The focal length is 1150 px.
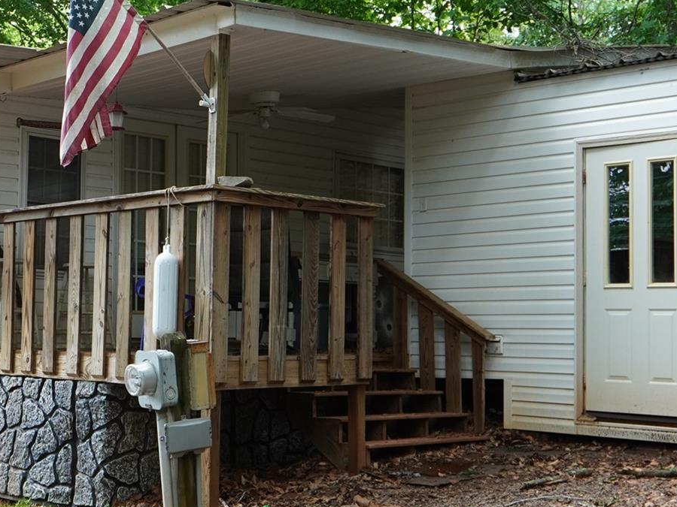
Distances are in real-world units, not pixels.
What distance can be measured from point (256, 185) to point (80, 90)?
447 centimetres

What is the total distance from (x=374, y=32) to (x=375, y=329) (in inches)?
108

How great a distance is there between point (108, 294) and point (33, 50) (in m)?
2.07

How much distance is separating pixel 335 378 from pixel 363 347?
13.0 inches

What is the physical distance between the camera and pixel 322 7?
1726 centimetres

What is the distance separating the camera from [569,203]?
9.10 meters

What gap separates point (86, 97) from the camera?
6807 millimetres

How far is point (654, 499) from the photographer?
7.06 metres

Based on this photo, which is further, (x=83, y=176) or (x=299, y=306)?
(x=83, y=176)

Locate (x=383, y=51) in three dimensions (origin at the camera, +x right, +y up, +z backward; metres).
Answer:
(0.32, 1.47, -8.44)

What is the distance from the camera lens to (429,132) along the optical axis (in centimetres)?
999

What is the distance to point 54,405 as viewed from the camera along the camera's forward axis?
8.24 metres

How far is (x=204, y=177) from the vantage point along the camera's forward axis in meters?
10.8

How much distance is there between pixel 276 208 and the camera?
7.67 meters

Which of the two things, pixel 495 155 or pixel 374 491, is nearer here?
pixel 374 491

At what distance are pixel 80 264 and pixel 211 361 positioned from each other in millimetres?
1519

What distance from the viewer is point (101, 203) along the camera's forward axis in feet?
25.6

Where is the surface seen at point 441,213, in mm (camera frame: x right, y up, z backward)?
(854, 340, -9939)

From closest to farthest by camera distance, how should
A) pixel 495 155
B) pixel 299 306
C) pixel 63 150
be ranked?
pixel 63 150 → pixel 299 306 → pixel 495 155

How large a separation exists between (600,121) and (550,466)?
8.61 feet

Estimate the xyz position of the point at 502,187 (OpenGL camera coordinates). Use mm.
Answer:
(1304, 536, -9501)

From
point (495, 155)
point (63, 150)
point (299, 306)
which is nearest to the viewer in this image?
point (63, 150)

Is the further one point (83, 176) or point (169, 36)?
point (83, 176)
